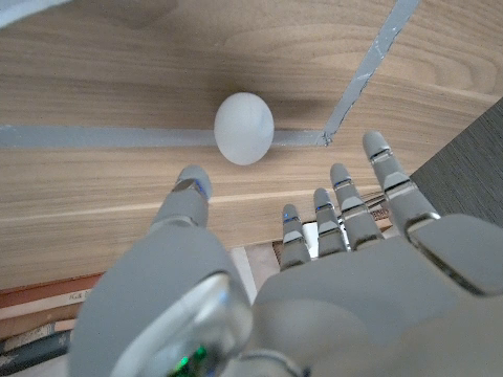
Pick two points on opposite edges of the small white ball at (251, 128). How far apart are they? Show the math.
Real span ≈ 4.2 cm
Edges: (214, 128), (274, 128)
Apparent span = 274 − 214 = 60 px
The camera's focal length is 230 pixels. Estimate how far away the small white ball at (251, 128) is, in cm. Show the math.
Distance from the camera = focal length × real span / apparent span = 230 × 4.2 / 60 = 16.1 cm
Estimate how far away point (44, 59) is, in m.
0.129
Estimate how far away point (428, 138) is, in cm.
32.9
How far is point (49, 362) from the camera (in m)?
0.275
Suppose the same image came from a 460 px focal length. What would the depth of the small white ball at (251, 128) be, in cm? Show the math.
Distance from the camera = focal length × real span / apparent span = 460 × 4.2 / 60 = 32.2 cm
